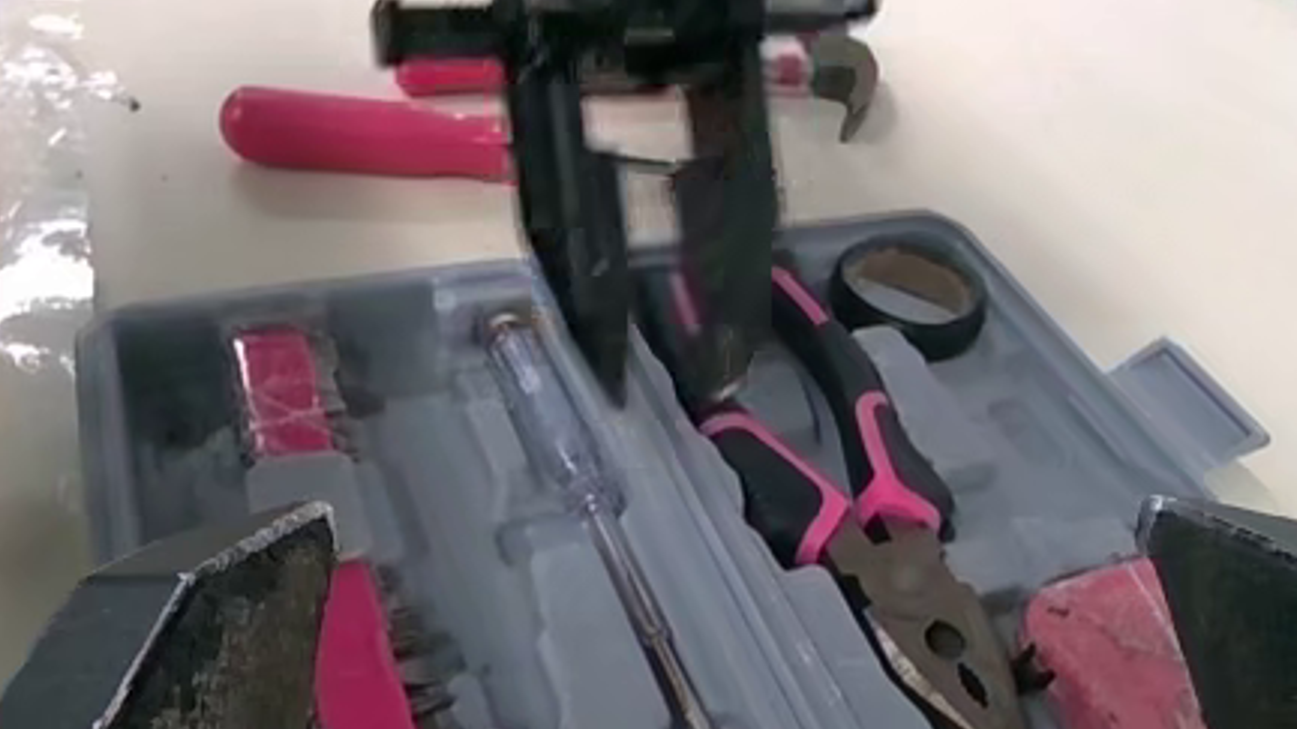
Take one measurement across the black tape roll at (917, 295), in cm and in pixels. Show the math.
True span ~ 4.4 cm
Opposite edges: (836, 261), (982, 323)
Span in the image = sqrt((982 - 836)**2 + (323 - 261)**2) = 159 px
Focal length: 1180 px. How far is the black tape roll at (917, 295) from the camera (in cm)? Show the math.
Depth = focal length * true span / span in the image = 1180 * 4.4 / 159 = 32.7 cm
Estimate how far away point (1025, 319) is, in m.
0.33
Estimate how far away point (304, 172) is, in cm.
36.5
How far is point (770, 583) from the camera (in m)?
0.25
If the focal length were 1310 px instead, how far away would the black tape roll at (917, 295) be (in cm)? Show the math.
Depth = focal length * true span / span in the image = 1310 * 4.4 / 159 = 36.3 cm
